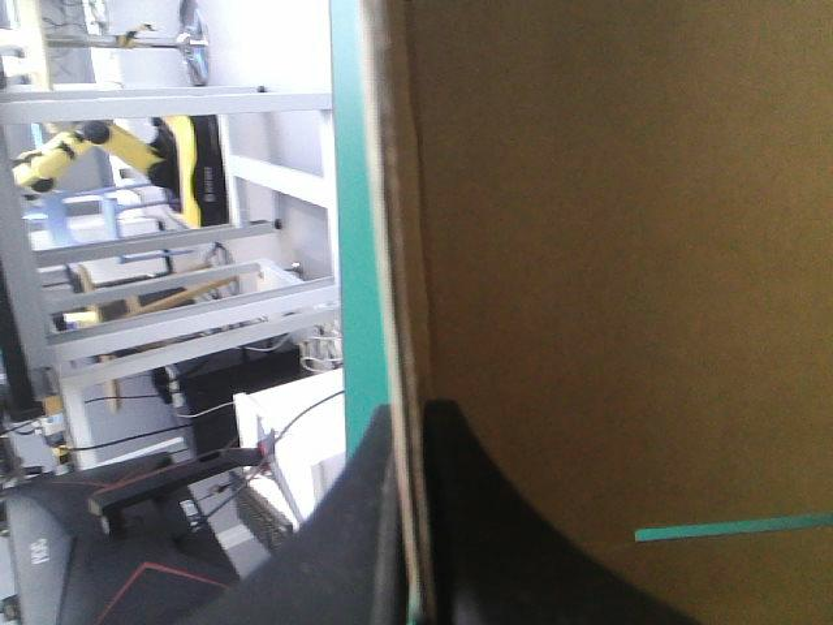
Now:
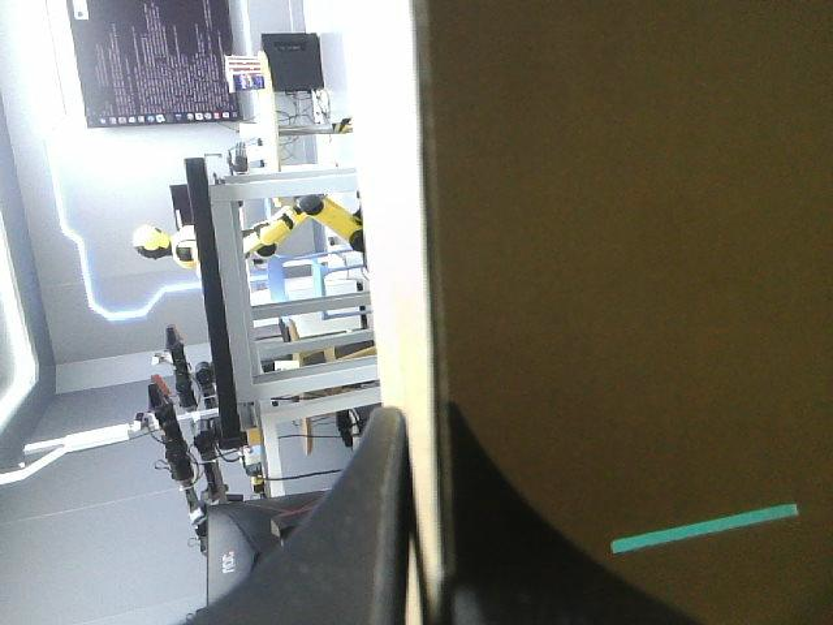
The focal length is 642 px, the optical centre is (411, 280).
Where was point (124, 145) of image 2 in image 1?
out of view
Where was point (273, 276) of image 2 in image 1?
[53, 215]
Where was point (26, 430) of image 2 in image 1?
out of view
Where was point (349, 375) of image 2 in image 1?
[163, 329]
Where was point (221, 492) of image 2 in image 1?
[17, 469]
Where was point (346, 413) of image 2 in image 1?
[163, 369]
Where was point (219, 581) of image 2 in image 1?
[30, 574]
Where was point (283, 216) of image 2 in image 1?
[61, 145]
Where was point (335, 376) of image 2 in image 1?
[145, 332]
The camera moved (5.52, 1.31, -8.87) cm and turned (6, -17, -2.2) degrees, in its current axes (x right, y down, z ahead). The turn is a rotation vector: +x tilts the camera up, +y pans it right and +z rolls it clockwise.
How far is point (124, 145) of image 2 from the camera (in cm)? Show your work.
Same point in image 1: out of view, so can't triangulate
Estimated depth ≈ 551.1 cm
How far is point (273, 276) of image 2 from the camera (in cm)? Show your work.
Same point in image 1: (53, 215)
Lens distortion: small
With the camera's turn undone = (53, 215) rotated by (-6, 17, 2.2) degrees = (275, 277)
Shift in x = 275 − 273 = 2 px, too small to triangulate
Estimated depth ≈ 513.0 cm
